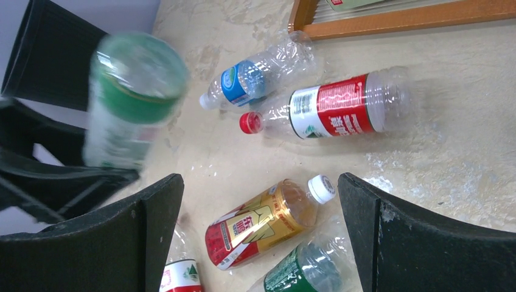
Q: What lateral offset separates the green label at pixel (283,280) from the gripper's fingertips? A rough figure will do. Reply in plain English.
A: That's 0.02 metres right.
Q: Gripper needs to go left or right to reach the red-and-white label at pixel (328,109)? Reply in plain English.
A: Right, I think.
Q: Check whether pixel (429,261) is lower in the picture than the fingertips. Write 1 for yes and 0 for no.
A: 1.
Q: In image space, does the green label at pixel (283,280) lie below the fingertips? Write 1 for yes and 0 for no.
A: 1.
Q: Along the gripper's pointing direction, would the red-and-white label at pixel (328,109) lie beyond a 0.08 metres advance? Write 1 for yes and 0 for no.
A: 1
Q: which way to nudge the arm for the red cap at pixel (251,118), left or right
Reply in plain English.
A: From what I can see, left.
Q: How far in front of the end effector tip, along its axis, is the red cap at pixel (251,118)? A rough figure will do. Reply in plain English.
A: Looks like 0.19 metres.
